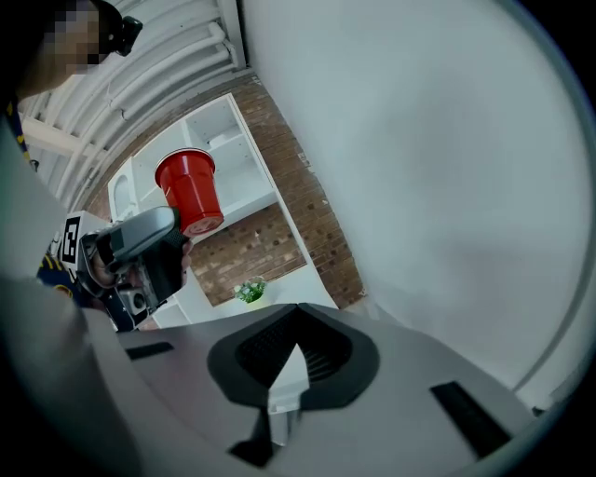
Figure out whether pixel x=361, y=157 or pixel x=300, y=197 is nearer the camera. Of pixel x=361, y=157 and pixel x=300, y=197, the one nearer the lens is pixel x=361, y=157.
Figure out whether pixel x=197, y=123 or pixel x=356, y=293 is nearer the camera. Of pixel x=197, y=123 and pixel x=356, y=293, the one nearer the lens is pixel x=197, y=123.
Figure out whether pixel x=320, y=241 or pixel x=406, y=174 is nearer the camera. Of pixel x=320, y=241 and pixel x=406, y=174, the one nearer the lens is pixel x=406, y=174.
